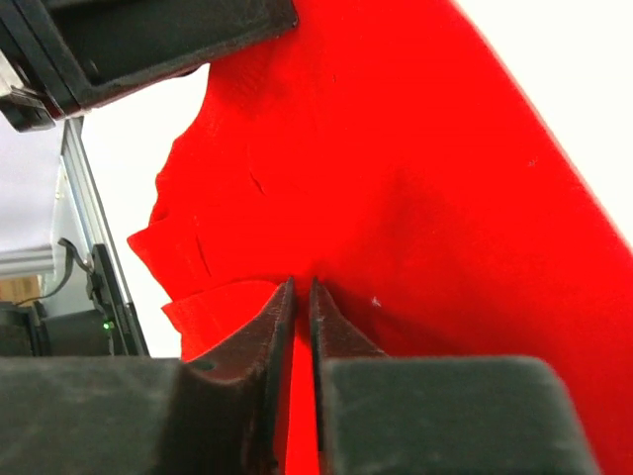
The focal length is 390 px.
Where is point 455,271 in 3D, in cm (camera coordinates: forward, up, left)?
(11.0, -0.9, -3.8)

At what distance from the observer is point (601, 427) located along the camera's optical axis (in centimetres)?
8.9

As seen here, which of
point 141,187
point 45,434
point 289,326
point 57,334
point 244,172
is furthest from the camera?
point 57,334

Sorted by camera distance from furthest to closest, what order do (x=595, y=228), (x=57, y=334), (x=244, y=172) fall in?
1. (x=57, y=334)
2. (x=244, y=172)
3. (x=595, y=228)

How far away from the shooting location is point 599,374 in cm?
8.8

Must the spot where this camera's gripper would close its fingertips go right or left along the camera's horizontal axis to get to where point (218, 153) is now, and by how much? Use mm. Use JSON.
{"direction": "left", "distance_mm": 45}

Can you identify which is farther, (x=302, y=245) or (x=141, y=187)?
(x=141, y=187)

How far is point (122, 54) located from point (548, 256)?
0.13 metres

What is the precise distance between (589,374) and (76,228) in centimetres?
55.7

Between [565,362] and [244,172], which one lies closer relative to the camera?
[565,362]

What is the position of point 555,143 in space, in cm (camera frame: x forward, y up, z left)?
(9.3, 2.3, -5.7)

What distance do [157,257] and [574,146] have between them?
227 mm

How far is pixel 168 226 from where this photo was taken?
0.761 feet

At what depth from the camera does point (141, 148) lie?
30.5 centimetres

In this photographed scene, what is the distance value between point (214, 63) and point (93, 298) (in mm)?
338

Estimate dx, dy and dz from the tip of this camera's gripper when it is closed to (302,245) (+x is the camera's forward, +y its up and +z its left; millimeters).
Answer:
(9, 17, 1)

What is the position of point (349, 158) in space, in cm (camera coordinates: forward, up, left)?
(13.3, 2.8, -1.0)

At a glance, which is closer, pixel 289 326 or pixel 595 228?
pixel 595 228

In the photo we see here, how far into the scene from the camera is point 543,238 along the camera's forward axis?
0.09 meters

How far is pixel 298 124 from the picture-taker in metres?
0.15

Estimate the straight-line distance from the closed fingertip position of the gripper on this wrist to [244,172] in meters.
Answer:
0.07

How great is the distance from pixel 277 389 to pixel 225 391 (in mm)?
38

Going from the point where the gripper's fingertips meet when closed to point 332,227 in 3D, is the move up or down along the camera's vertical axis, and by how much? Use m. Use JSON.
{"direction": "up", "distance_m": 0.024}

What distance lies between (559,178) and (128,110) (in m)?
0.33

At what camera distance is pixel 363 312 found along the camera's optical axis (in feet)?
0.44

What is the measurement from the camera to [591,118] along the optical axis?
3.59 inches

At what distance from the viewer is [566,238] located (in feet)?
0.30
